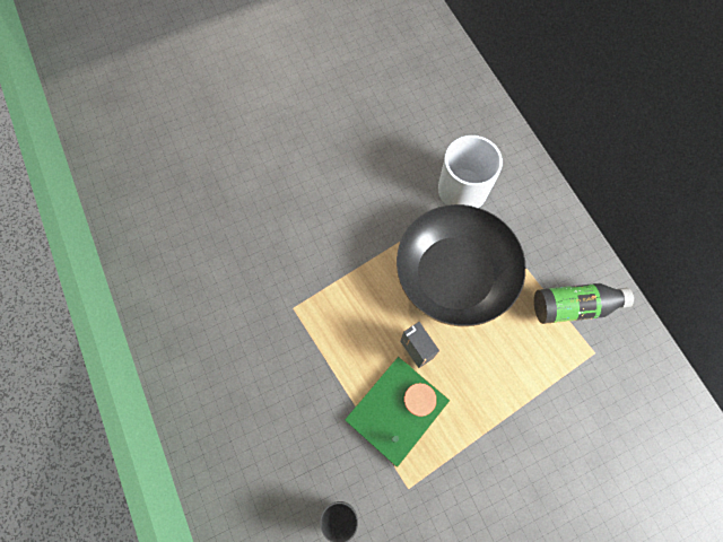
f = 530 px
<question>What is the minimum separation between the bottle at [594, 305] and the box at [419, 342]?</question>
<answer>Approx. 17.2 centimeters</answer>
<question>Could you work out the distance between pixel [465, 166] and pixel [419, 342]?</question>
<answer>Approx. 33.5 centimeters</answer>
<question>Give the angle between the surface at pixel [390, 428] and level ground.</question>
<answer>Approx. 0°</answer>
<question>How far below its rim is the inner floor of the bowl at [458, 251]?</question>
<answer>Approx. 4.7 centimeters</answer>
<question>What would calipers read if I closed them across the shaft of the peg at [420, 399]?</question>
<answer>Approx. 4.5 centimeters</answer>
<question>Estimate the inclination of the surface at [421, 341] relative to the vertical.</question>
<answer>Approx. 90°</answer>
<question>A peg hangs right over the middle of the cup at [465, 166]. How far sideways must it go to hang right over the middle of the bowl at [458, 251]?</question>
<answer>Approx. 15.4 centimeters</answer>
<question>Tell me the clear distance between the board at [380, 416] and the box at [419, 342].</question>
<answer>Approx. 0.7 centimeters</answer>
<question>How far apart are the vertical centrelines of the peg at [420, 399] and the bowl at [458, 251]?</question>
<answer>Approx. 20.9 centimeters</answer>
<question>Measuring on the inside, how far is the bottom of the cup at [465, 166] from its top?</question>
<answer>Approx. 9.3 centimeters</answer>
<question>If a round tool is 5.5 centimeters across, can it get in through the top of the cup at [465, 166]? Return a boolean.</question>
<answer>True</answer>
